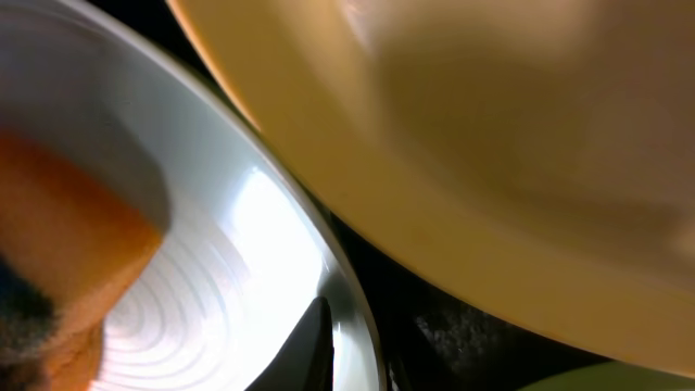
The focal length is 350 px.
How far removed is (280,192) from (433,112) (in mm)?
39

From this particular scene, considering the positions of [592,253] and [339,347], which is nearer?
[592,253]

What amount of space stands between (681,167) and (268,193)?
0.085 m

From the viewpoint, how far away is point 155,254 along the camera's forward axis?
101mm

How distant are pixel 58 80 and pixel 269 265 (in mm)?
68

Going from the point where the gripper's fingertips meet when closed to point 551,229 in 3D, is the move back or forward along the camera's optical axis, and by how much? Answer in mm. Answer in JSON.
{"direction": "back", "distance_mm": 19}

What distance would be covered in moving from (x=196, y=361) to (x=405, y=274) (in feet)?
0.260

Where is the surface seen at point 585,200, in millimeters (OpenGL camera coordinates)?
(50, -1, -72)

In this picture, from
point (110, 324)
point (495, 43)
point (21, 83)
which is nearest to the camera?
point (495, 43)

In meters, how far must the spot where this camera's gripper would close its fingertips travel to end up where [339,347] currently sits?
0.010

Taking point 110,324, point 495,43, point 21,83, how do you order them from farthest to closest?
point 110,324 > point 21,83 > point 495,43

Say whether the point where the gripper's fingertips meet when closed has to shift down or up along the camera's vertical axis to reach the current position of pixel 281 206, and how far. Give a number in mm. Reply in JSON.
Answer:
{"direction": "up", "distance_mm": 32}

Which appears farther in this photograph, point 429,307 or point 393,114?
point 429,307

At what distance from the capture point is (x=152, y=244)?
99 millimetres

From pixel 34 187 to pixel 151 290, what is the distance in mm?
41

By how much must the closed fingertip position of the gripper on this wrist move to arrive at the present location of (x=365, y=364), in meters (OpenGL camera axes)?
(0.006, -0.013, -0.005)

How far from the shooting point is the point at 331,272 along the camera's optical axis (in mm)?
90

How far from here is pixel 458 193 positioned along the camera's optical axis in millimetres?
75

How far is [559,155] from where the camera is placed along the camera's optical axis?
0.228ft

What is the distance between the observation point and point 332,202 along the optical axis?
7.1cm

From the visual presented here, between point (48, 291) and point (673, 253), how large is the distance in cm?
14.8

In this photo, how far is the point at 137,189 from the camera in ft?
0.305

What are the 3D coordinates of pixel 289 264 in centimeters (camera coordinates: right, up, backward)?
(-1.4, -1.8, -9.3)

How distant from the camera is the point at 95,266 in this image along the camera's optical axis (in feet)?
0.308

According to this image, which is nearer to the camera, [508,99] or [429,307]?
[508,99]

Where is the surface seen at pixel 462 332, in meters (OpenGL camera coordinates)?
(0.031, -0.037, -0.094)

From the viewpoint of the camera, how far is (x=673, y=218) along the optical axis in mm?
71
